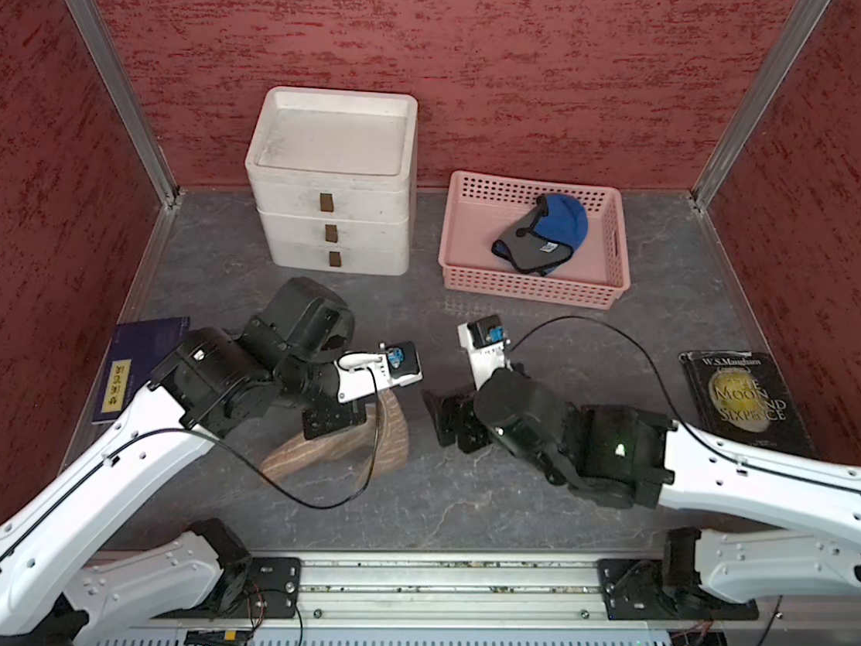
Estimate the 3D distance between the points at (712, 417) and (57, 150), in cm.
112.7
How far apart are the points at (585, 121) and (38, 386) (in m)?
1.059
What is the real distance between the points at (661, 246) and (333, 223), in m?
0.673
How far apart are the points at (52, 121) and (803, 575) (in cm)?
111.3
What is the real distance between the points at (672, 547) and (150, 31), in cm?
111.4
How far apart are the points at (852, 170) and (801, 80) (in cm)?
20.4
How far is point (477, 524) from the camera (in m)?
0.815
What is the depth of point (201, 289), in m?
1.065
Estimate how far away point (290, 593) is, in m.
0.747
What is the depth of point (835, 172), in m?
0.890
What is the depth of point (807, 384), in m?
0.941
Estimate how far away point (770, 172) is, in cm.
105.4
